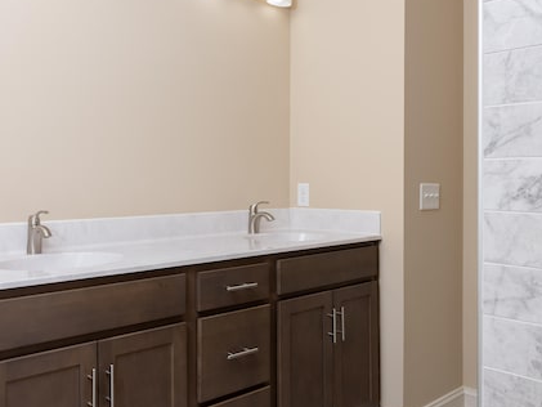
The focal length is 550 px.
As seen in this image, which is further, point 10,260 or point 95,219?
point 95,219

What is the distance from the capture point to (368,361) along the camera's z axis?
2.52 meters

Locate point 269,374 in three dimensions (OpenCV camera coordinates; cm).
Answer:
(-1, 62, 206)

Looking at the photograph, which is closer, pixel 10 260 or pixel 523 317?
pixel 523 317

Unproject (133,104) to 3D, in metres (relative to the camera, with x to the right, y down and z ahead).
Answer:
(-0.57, -0.41, 2.21)

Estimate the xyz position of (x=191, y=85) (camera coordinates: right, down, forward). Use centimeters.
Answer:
(-36, -53, 243)

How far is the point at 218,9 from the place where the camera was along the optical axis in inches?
99.3

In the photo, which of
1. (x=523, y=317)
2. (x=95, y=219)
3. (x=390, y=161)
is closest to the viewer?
(x=523, y=317)

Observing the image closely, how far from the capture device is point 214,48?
8.25 feet

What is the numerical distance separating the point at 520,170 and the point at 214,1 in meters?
1.74

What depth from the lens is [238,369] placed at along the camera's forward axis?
6.35 feet

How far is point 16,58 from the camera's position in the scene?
186 centimetres

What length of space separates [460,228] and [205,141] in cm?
138

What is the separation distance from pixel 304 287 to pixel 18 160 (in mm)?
1177

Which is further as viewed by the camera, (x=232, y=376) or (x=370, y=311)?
(x=370, y=311)

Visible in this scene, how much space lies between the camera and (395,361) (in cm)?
255

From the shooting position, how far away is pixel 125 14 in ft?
7.10

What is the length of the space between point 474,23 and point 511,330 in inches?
82.6

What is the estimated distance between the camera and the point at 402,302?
8.29 ft

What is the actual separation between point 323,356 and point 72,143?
4.29 ft

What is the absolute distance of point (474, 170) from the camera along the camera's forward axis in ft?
9.53

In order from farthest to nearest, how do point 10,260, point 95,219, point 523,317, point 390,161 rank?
point 390,161 → point 95,219 → point 10,260 → point 523,317

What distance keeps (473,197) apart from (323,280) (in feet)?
3.53
